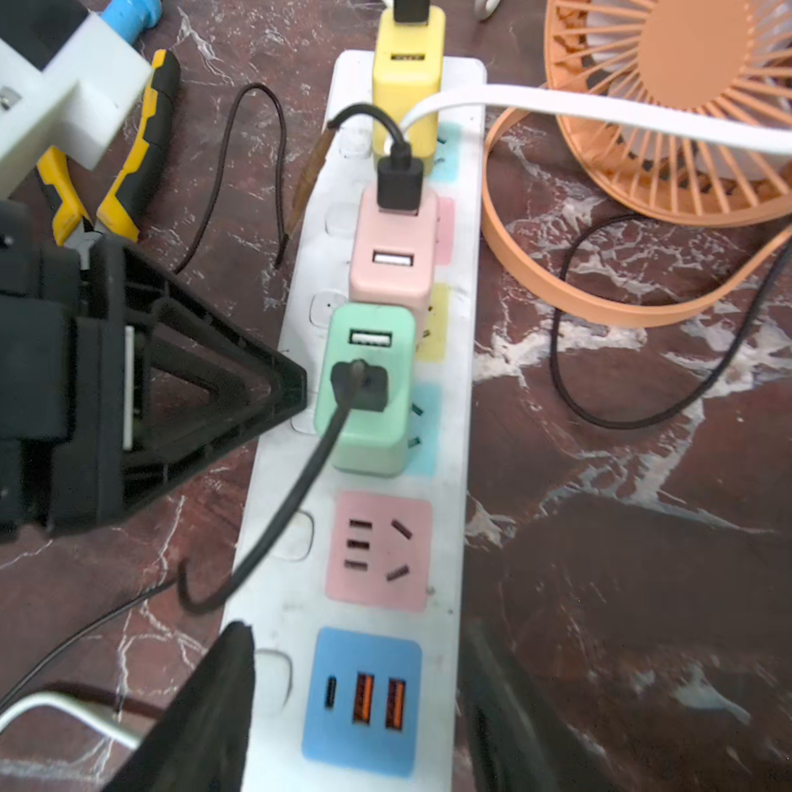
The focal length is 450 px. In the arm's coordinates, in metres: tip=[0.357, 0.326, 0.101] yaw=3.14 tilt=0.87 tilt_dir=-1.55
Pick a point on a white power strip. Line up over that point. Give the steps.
White power strip: at (284, 603)
Spot straight below the gripper: (362, 629)
Offset right in the image ≈ -0.027 m
Offset up in the image ≈ 0.007 m
Image right, in the arm's axes = (cos(yaw), sin(yaw)) = (cos(3.14), sin(3.14)) = (-1.000, 0.002)
Image up, in the arm's axes = (-sin(yaw), cos(yaw)) = (-0.002, -1.000)
Move = offset right × image right + offset up × image up = -0.027 × (-1.000, 0.002) + 0.007 × (-0.002, -1.000) = (0.027, -0.007) m
New position = tip + move = (0.357, 0.326) + (0.027, -0.007) = (0.384, 0.319) m
Distance to move = √(0.027² + (-0.007)²) = 0.028 m
Already lined up (within 0.02 m)? 0.028 ≥ 0.02, so no
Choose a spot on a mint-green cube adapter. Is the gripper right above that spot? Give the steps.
Mint-green cube adapter: at (373, 331)
Spot straight below the gripper: (362, 629)
Offset right in the image ≈ 0.003 m
Offset up in the image ≈ 0.075 m
Image right, in the arm's axes = (cos(yaw), sin(yaw)) = (cos(3.14), sin(3.14)) = (-1.000, 0.002)
Image up, in the arm's axes = (-sin(yaw), cos(yaw)) = (-0.002, -1.000)
Move = offset right × image right + offset up × image up = 0.003 × (-1.000, 0.002) + 0.075 × (-0.002, -1.000) = (-0.003, -0.075) m
New position = tip + move = (0.357, 0.326) + (-0.003, -0.075) = (0.354, 0.251) m
Distance to move = √((-0.003)² + (-0.075)²) = 0.075 m
Lined up (within 0.02 m)? 0.075 ≥ 0.02, so no
